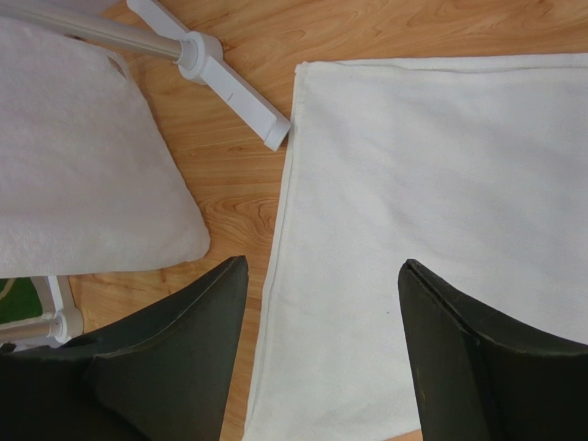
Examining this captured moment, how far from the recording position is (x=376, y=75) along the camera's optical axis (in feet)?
1.147

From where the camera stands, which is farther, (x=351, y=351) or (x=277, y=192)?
(x=277, y=192)

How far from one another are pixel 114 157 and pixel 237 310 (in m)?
0.410

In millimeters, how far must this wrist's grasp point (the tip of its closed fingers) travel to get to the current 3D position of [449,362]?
70

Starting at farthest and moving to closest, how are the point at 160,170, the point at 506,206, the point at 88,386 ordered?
the point at 160,170 → the point at 506,206 → the point at 88,386

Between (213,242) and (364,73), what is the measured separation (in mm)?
270

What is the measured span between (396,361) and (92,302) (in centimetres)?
57.0

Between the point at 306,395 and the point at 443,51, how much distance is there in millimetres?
348

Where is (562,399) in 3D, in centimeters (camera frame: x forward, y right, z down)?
(4.9, 3.5, 2.3)

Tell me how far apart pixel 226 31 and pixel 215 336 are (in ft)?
1.510

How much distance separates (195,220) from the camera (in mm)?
489

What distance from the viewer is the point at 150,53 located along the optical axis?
0.449 meters

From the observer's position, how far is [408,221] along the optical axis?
33.2 centimetres

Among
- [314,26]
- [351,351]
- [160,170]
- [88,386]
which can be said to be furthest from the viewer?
[160,170]

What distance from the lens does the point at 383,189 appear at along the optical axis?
1.138 ft

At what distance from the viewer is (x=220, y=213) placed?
0.491m

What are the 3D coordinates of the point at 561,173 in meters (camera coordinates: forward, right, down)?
(0.259, 0.185, -0.033)

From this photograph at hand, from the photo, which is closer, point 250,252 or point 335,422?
point 335,422

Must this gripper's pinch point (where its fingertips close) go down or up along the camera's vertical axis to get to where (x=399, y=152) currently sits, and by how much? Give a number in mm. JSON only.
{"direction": "up", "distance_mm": 76}

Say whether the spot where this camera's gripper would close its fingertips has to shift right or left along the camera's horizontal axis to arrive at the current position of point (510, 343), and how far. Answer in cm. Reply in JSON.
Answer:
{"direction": "right", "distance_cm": 2.7}

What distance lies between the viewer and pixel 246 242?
46.2 centimetres

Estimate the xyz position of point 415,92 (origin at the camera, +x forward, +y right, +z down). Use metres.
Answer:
(0.326, 0.103, -0.109)

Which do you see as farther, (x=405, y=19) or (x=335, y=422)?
(x=335, y=422)

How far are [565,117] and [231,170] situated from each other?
0.342 metres

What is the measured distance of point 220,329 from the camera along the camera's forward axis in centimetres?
11.4

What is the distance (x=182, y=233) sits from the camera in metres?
0.464

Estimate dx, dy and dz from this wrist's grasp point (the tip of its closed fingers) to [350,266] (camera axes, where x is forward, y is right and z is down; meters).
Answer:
(0.220, 0.043, 0.026)
